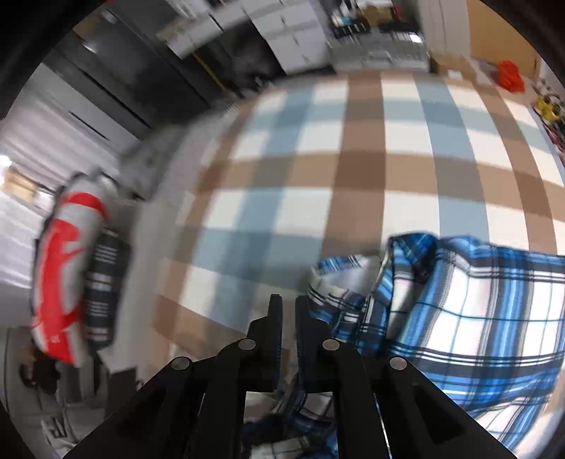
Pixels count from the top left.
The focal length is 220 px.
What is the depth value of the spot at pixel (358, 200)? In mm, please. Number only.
233
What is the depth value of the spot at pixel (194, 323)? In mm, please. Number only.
267
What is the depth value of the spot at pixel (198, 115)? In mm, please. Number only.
1472
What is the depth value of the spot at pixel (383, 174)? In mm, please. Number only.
228
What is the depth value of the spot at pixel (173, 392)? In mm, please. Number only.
52
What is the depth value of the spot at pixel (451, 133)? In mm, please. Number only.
200
